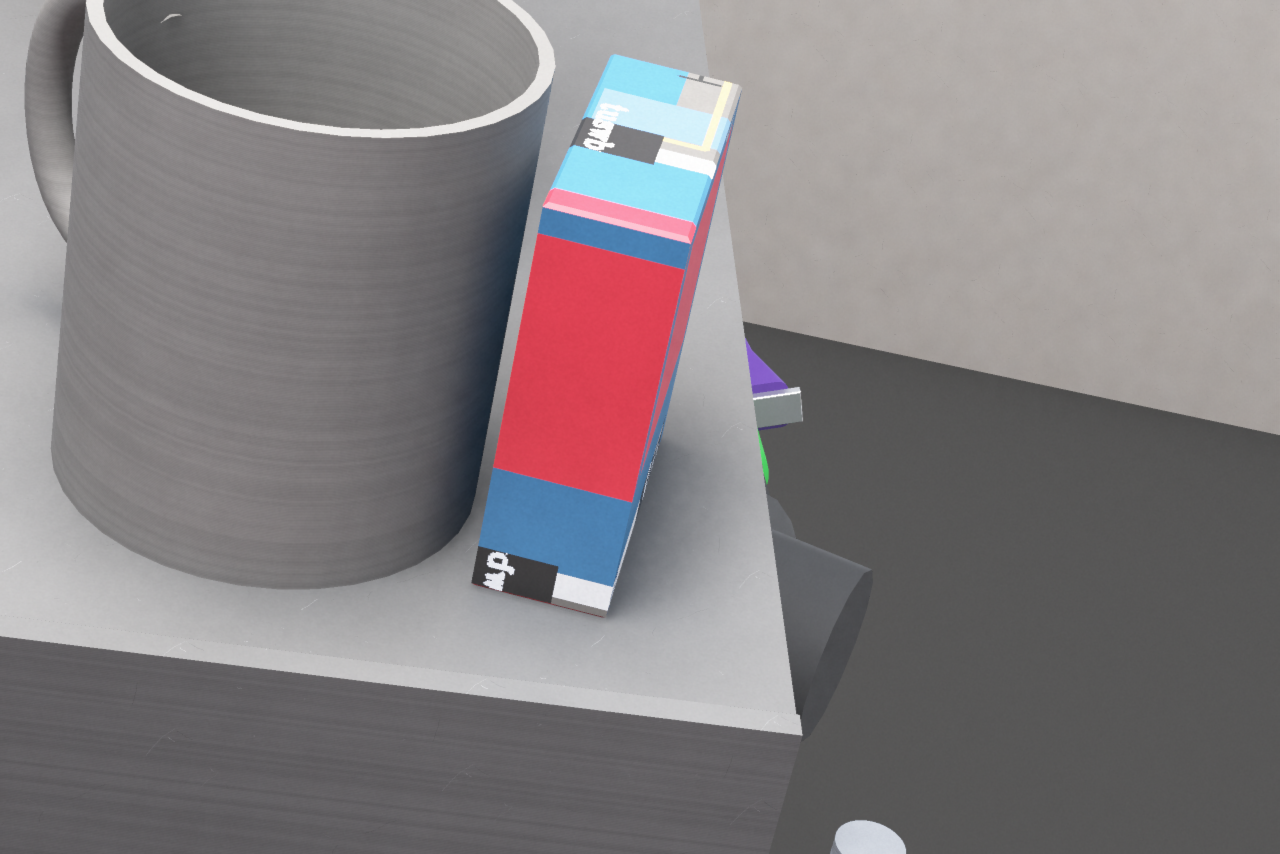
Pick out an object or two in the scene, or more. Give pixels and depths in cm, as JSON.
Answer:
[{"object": "mug", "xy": [283, 270], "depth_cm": 46.4}]

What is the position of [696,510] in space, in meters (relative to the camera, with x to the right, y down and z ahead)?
(0.012, 0.018, 0.553)

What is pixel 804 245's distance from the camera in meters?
3.832

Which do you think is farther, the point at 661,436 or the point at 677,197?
the point at 661,436

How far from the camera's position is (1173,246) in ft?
12.392

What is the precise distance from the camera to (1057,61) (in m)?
3.644

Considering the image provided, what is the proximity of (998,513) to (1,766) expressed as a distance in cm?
316.2

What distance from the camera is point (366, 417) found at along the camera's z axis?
48.7 cm

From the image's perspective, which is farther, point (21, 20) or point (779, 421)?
point (779, 421)

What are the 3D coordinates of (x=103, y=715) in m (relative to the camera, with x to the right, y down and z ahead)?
(-0.100, 0.054, 0.486)

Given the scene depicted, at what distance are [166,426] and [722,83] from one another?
133 millimetres

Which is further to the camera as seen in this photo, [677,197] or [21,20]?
[21,20]

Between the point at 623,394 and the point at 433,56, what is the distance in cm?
8.9

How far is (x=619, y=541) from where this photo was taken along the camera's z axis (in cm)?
50.4

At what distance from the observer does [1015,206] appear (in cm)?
376.7

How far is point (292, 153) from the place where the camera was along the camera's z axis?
452 millimetres

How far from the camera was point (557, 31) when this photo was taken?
746 millimetres

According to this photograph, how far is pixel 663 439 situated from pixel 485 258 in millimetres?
101
